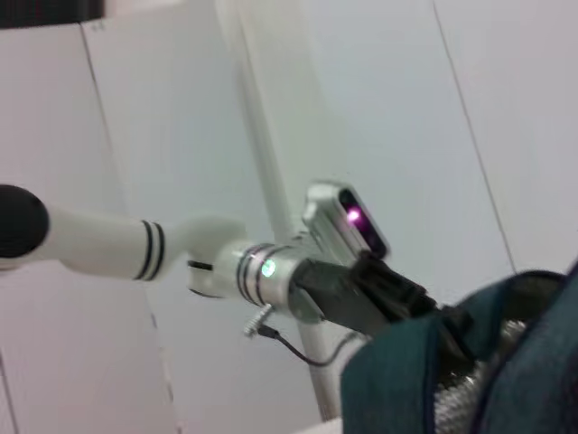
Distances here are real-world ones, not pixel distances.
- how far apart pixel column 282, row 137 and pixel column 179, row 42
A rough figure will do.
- roughly 0.39 metres
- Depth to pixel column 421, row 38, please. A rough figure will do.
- roughly 0.75 metres
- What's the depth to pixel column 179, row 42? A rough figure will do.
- roughly 1.38 metres
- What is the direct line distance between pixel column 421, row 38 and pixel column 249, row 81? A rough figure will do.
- roughly 0.66 metres
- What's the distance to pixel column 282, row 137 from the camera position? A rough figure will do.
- roughly 1.24 metres
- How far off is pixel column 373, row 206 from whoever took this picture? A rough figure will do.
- roughly 0.96 metres
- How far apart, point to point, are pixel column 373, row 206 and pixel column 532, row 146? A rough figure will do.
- roughly 0.36 metres
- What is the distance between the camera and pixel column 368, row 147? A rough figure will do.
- roughly 0.93 metres
